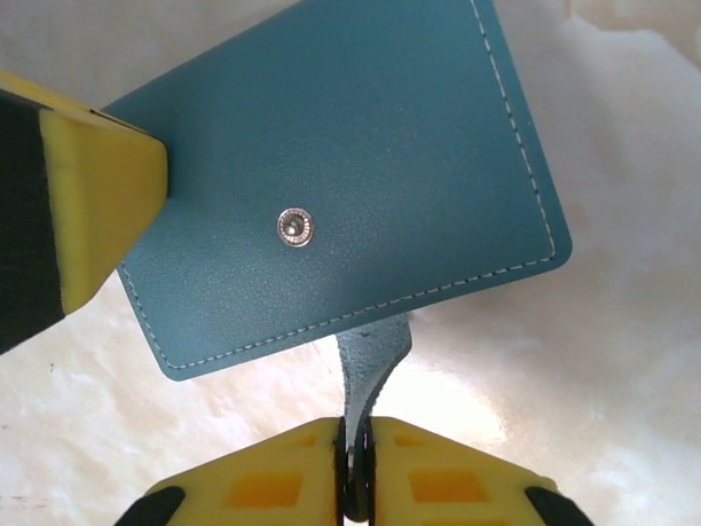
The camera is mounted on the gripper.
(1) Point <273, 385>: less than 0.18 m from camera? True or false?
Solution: true
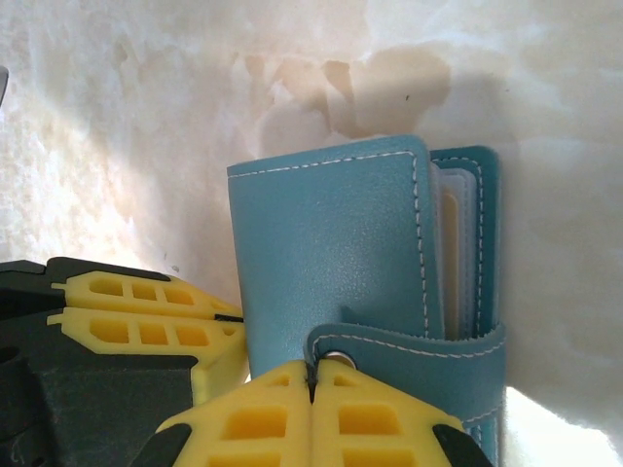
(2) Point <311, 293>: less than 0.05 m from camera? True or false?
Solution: false
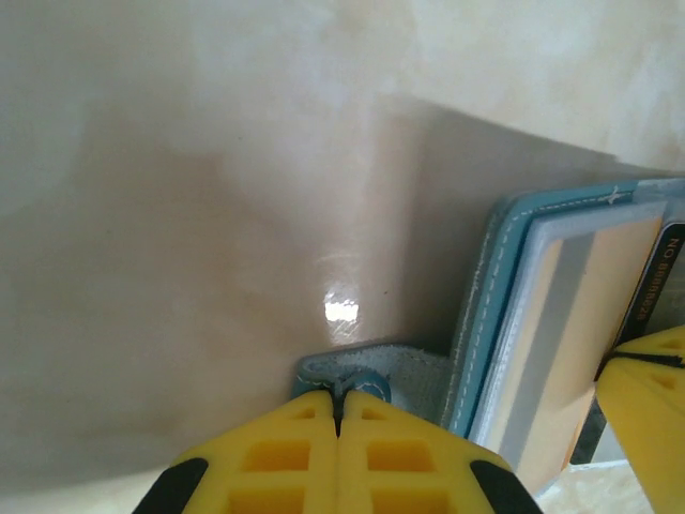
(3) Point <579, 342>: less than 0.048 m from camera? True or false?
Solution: false
